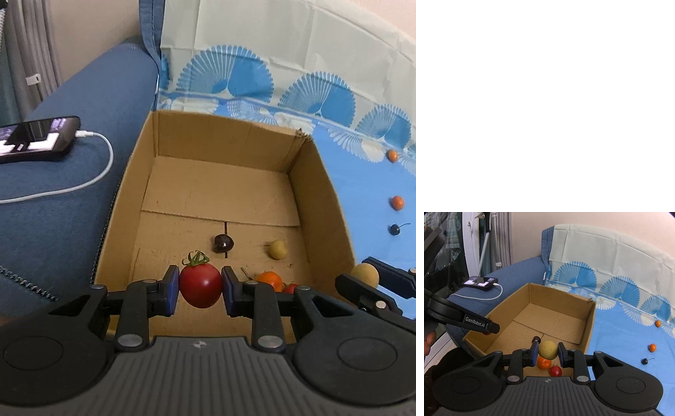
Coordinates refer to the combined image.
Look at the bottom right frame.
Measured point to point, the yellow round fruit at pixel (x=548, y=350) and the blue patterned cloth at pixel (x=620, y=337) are 436 mm apart.
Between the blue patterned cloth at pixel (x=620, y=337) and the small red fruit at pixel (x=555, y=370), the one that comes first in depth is the small red fruit.
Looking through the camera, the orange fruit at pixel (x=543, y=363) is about 291 mm away.
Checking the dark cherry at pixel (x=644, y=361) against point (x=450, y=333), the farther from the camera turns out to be the dark cherry at pixel (x=644, y=361).
